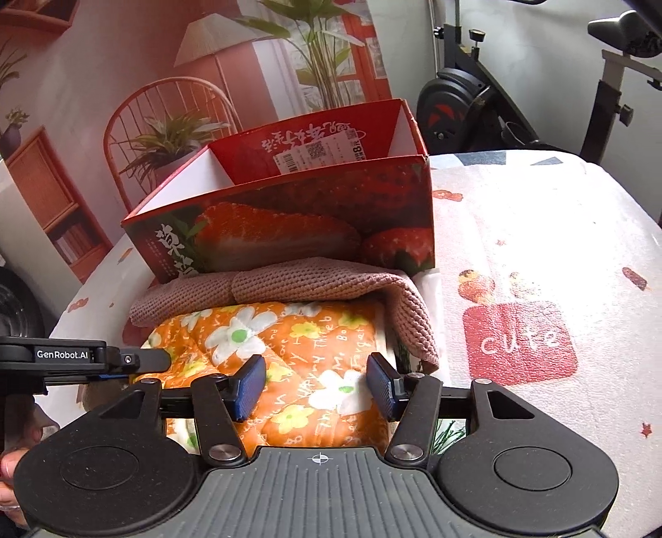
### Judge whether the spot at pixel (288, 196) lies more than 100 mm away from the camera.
Yes.

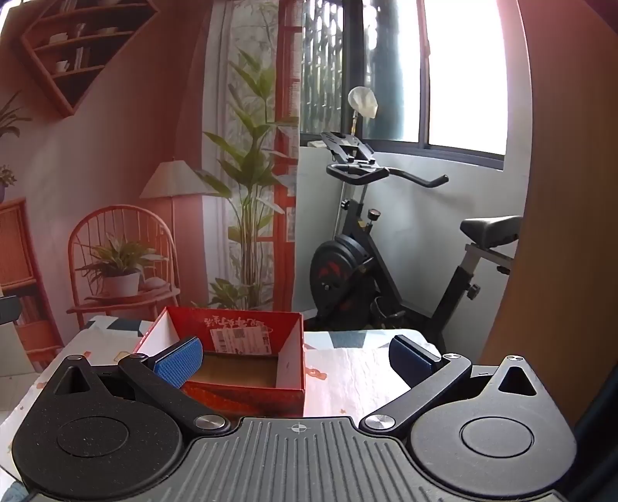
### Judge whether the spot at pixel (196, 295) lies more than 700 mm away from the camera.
Yes.

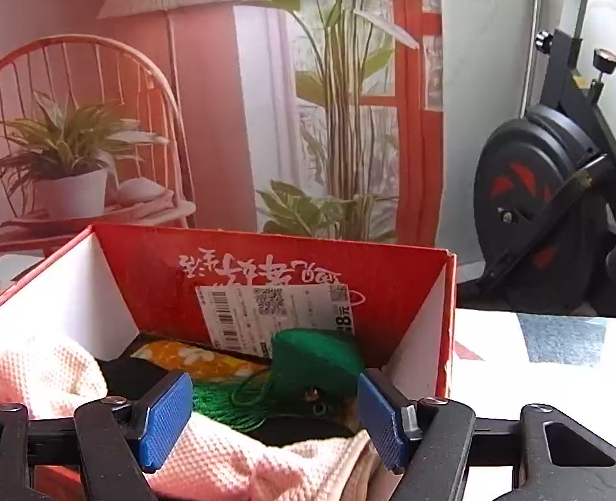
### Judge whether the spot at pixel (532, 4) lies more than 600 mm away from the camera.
Yes.

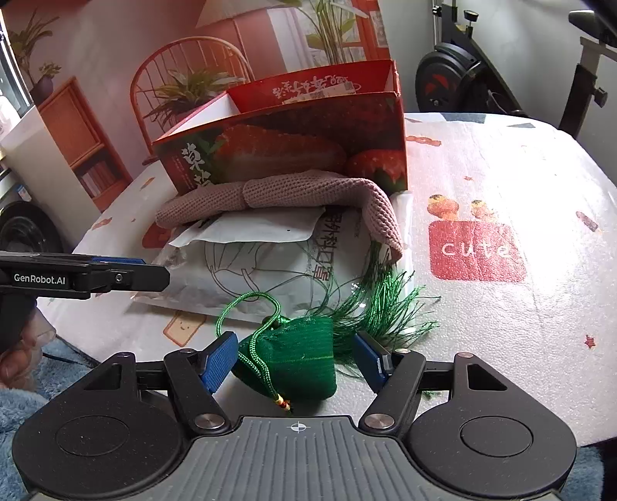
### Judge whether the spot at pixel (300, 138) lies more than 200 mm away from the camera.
Yes.

